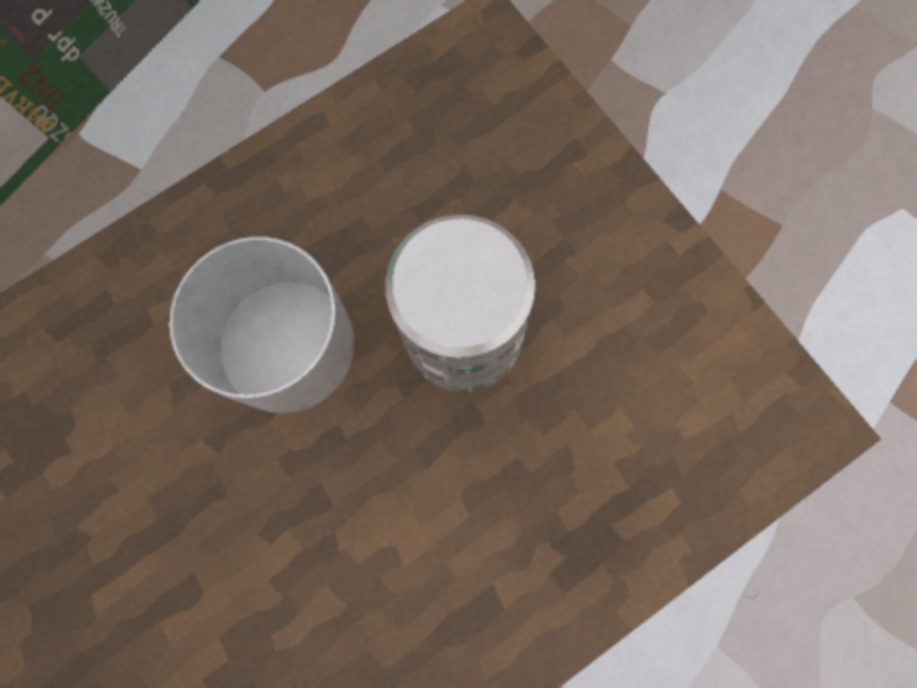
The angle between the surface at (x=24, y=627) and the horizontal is 0°.
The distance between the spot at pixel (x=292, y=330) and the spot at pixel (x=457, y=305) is 154 mm.
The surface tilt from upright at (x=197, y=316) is 1°.
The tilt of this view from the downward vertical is 13°.
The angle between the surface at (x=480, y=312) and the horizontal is 0°.
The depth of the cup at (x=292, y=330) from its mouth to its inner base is 71 mm.
